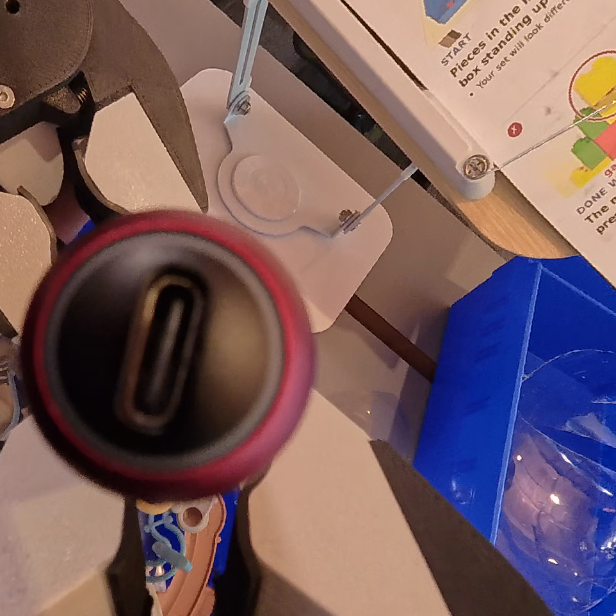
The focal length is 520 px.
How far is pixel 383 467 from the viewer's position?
3.54 inches

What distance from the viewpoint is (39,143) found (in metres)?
0.157

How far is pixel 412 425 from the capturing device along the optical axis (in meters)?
0.442

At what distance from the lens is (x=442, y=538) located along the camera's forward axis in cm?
7.8

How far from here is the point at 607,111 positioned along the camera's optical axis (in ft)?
1.017

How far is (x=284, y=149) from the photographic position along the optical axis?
1.609ft

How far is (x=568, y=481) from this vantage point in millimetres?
421

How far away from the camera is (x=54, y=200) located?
16.9 centimetres

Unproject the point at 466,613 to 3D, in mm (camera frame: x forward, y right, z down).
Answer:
(67, 19, 39)

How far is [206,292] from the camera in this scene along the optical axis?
4.8cm
